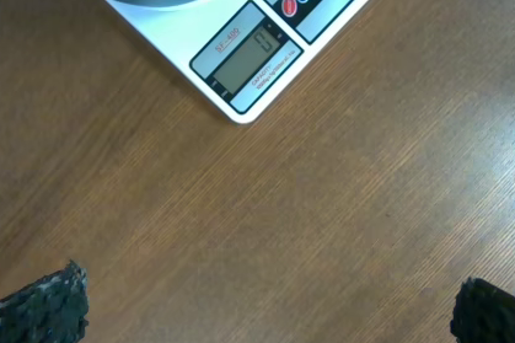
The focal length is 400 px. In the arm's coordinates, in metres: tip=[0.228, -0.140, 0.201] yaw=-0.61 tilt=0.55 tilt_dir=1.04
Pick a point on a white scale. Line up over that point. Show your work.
White scale: pixel (240, 38)
Where the gripper would land: (288, 224)
Error right in the picture ≈ -0.037 m
Error up in the picture ≈ 0.138 m
Picture right, in the arm's axes = (cos(yaw), sin(yaw)) = (cos(-0.61), sin(-0.61)) = (0.820, -0.573)
Picture up, in the arm's axes = (-sin(yaw), cos(yaw)) = (0.573, 0.820)
Move = error right * picture right + error up * picture up = -0.037 * (0.820, -0.573) + 0.138 * (0.573, 0.820) = (0.049, 0.134) m
New position = tip + move = (0.228, -0.140) + (0.049, 0.134) = (0.277, -0.006) m
Distance to move = sqrt(0.049^2 + 0.134^2) = 0.143 m
Lined up before the move (within 0.02 m)? 0.143 >= 0.02, so no
